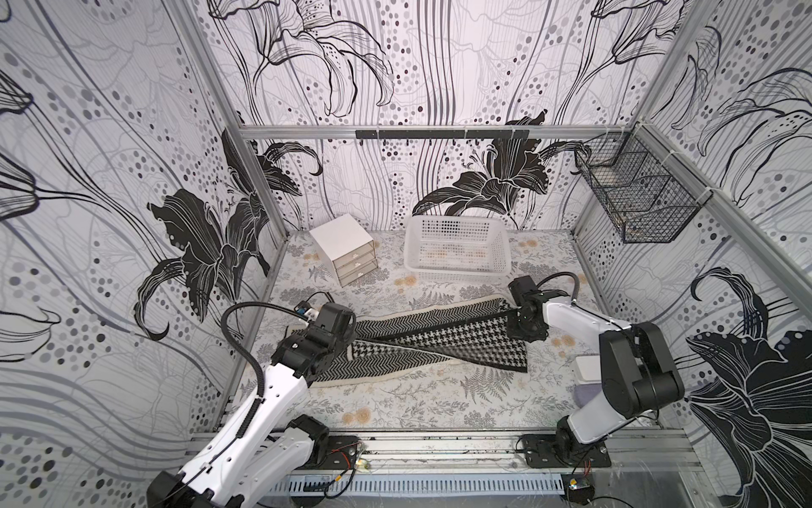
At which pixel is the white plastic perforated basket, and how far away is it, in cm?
(439, 249), 116.8 cm
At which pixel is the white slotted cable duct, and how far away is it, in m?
(534, 483), 0.713 m
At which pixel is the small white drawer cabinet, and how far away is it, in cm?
(350, 252), 99.7 cm
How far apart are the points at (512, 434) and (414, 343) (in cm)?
34.6
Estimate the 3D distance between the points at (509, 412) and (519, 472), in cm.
13.0
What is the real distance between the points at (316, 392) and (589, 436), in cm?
66.0
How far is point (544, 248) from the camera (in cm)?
118.3
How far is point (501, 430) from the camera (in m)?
0.801
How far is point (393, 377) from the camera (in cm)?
86.4
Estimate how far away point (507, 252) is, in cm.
104.2
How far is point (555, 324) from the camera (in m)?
0.638
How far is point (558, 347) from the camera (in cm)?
92.3
